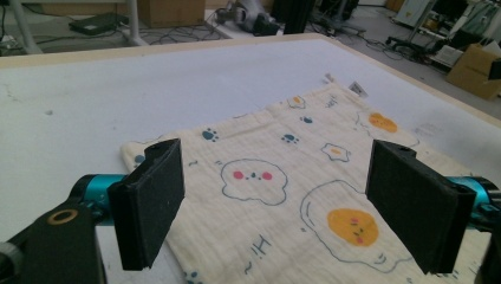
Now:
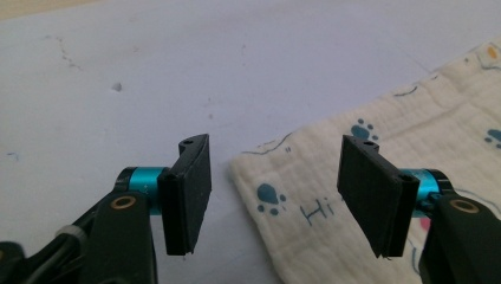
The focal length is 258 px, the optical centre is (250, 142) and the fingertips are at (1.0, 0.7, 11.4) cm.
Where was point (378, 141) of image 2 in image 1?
[218, 139]
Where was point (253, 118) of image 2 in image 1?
[141, 127]
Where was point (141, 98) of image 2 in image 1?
[65, 119]
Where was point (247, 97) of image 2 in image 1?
[140, 118]
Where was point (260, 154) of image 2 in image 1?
[142, 143]
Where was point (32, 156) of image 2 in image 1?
out of view
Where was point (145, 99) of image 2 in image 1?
[69, 119]
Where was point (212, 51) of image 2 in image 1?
[122, 95]
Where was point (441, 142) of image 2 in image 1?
[256, 140]
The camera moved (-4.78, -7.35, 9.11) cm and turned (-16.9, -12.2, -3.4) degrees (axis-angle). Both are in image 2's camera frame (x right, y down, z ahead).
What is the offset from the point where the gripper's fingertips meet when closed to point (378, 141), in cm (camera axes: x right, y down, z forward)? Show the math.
In image 1: (218, 139)
Lens distortion: small
Corrected for the turn = (218, 139) rotated by (16.9, 12.2, 3.4) degrees = (276, 60)
Parallax in x = 276 − 378 = -102 px
Pixels from centre = 276 − 250 = 26 px
Depth = (focal length × move right − pixels from centre × move ahead) / parallax = (258 × (-4.78) − 26 × 9.11) / (-102) = (-1233.24 − 236.86) / (-102) = -1470.1 / (-102) = 14.4 cm
Right of the camera = (x − centre x) × depth / focal length = (378 − 250) × 14.4 / 258 = 7.1 cm
Down from the camera = (y − centre y) × depth / focal length = (141 − 142) × 14.4 / 258 = -0.1 cm
Offset = (right, down, depth) − fingertips = (7.1, -0.1, 14.4) − (1.0, 0.7, 11.4) = (6.1, -0.8, 3.0) cm
Between the fingers? no
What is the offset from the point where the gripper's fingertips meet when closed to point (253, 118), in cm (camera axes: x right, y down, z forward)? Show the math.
In image 1: (141, 127)
Lens distortion: small
Corrected for the turn = (141, 127) rotated by (16.9, 12.2, 3.4) degrees = (200, 45)
Parallax in y = 45 − 118 = -73 px
Pixels from centre = 45 − 142 = -97 px
Depth = (focal length × move down − pixels from centre × move ahead) / parallax = (258 × (-7.35) − (-97) × 9.11) / (-73) = (-1896.3 − (-883.67)) / (-73) = -1012.63 / (-73) = 13.9 cm
Right of the camera = (x − centre x) × depth / focal length = (253 − 250) × 13.9 / 258 = 0.2 cm
Down from the camera = (y − centre y) × depth / focal length = (118 − 142) × 13.9 / 258 = -1.3 cm
Offset = (right, down, depth) − fingertips = (0.2, -1.3, 13.9) − (1.0, 0.7, 11.4) = (-0.8, -2.0, 2.5) cm
Between the fingers? no
